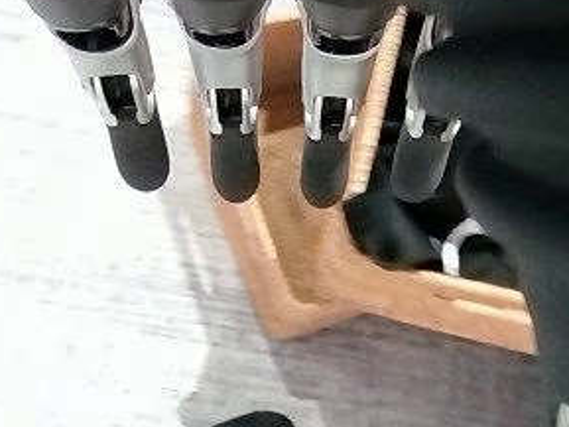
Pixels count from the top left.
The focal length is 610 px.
Give the depth of the point at (343, 221) relative to the camera.
Answer: 0.422 meters.
Please tell me the depth of the point at (497, 183) as seen from the camera.
Answer: 0.072 meters.
How far does the point at (288, 315) lie from the point of view of this shot?
Answer: 0.546 meters.
